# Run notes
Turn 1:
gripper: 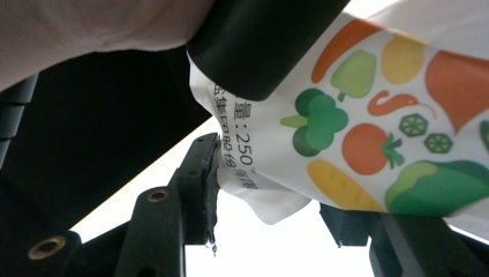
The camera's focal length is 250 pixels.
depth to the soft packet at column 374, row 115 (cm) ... 6.4
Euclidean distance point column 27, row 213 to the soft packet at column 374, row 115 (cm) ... 102.7
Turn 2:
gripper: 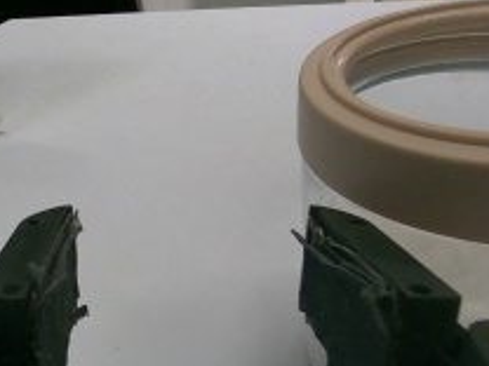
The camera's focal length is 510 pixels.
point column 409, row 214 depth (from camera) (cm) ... 9.5
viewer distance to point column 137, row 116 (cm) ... 32.3
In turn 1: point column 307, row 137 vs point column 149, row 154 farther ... point column 149, row 154
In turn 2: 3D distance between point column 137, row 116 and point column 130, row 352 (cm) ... 18.7
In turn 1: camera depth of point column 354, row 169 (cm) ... 6.7
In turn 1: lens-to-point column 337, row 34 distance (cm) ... 6.3
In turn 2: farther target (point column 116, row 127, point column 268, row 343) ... point column 116, row 127
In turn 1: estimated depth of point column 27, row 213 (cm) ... 77.3
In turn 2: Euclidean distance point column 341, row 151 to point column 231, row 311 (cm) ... 9.8
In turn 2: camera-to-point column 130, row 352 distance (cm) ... 16.9
